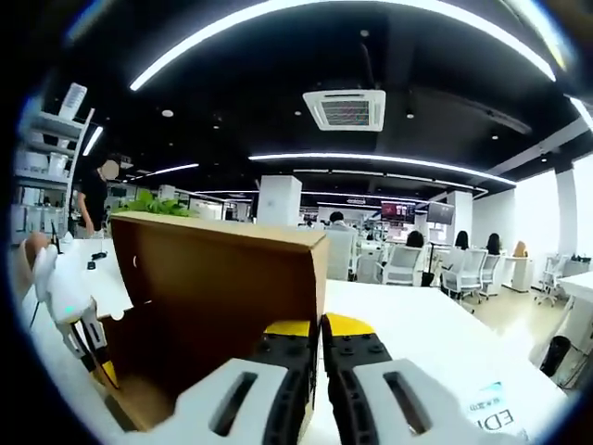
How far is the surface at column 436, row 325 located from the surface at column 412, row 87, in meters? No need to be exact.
2.54
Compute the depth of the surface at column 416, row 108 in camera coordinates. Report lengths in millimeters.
2067
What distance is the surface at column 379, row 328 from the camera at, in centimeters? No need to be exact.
44
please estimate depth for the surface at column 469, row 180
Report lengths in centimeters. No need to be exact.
378
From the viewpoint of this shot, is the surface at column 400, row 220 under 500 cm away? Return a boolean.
True
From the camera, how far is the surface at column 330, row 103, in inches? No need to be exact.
82
